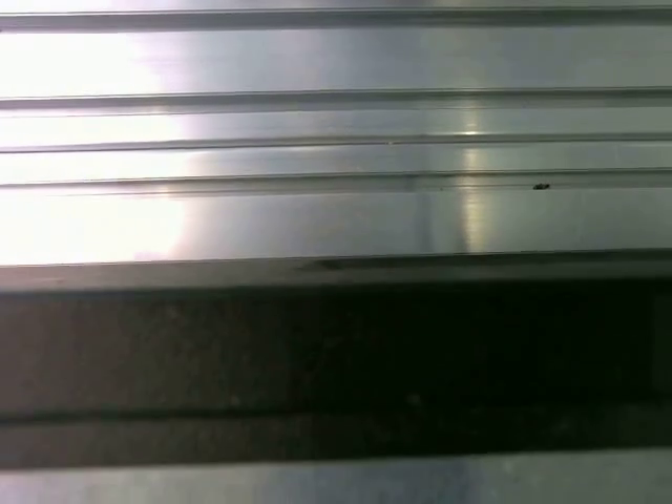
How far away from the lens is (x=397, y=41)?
0.199 meters

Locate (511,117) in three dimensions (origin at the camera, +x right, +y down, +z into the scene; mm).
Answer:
(87, -68, 203)

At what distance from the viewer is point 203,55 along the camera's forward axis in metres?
0.197

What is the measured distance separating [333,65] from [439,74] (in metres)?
0.051

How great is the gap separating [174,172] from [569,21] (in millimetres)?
206

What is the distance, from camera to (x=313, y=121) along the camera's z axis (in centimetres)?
20.1

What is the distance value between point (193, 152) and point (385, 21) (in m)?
0.112

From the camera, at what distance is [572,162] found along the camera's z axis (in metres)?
0.208

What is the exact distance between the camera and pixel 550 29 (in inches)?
7.87

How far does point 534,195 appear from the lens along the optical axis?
0.688 feet

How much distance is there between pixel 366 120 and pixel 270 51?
0.056 metres

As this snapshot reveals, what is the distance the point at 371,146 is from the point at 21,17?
0.175 meters

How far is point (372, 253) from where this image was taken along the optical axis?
0.685 feet

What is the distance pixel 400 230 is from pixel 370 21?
0.101 metres

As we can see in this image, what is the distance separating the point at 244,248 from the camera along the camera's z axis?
208 millimetres

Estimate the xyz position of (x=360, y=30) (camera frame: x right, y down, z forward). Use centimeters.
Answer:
(1.3, -10.8, 19.8)

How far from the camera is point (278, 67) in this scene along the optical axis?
0.649ft

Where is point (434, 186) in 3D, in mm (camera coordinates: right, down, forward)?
(50, -35, 208)
